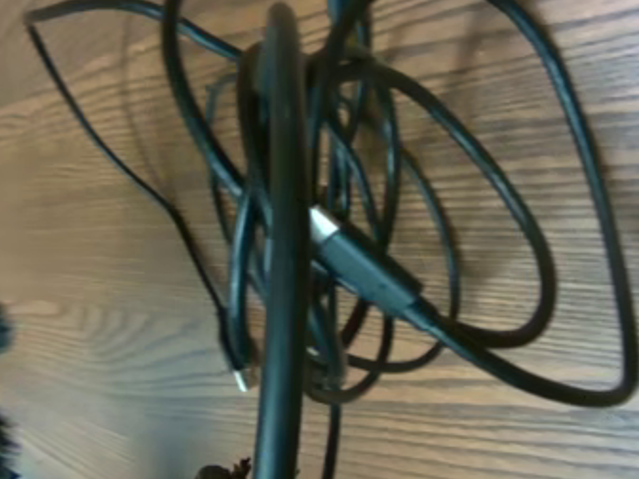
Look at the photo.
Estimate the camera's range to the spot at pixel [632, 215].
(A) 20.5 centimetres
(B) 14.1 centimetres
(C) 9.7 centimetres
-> (A)
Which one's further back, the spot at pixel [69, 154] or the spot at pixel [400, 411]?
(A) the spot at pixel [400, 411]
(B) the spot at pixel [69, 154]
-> (B)
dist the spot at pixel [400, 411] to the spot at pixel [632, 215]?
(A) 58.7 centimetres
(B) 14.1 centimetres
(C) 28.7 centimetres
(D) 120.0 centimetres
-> (B)
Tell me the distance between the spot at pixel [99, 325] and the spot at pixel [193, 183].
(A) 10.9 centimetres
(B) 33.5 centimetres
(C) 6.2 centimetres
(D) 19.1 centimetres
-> (D)
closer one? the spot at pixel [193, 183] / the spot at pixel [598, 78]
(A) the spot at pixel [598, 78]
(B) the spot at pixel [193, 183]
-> (A)
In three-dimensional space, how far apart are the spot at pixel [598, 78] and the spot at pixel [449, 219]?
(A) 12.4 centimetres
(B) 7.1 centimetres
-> (B)
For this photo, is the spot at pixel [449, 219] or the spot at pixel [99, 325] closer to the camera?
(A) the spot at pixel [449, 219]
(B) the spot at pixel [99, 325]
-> (A)
